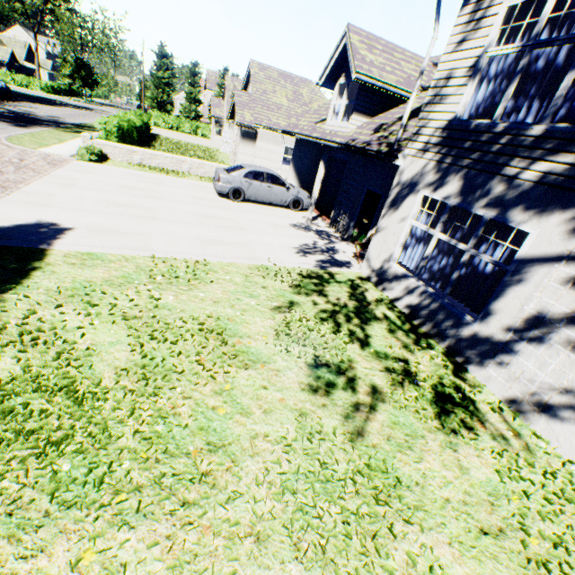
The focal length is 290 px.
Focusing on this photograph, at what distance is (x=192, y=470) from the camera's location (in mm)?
3035

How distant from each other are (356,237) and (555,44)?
7460 millimetres

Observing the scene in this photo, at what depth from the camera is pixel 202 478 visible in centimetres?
299

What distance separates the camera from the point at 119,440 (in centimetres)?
313

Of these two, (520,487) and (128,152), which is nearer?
(520,487)

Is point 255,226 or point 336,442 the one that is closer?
point 336,442

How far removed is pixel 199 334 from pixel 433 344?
4.98 metres

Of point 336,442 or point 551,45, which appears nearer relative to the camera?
point 336,442

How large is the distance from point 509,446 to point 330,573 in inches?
136

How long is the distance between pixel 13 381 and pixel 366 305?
657cm

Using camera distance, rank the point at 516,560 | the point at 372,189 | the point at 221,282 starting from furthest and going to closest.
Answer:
the point at 372,189, the point at 221,282, the point at 516,560

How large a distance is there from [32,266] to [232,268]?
3.95m

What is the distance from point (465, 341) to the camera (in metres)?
5.87

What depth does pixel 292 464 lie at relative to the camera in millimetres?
3334

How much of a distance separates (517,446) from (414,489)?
2.19m

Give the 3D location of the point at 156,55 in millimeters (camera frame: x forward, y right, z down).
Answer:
(50688, -23047, -40946)

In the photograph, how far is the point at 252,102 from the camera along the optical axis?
866 inches

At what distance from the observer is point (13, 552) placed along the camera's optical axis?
7.34 ft

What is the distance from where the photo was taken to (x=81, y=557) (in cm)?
226

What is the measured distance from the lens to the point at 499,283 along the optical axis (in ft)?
17.5

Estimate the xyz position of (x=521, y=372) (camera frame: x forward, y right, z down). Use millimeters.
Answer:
(4898, 3988, 1447)

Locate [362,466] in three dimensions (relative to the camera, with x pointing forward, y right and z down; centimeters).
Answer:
(350, 91, 218)

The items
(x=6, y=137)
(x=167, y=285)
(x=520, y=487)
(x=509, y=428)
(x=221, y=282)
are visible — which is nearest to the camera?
(x=520, y=487)
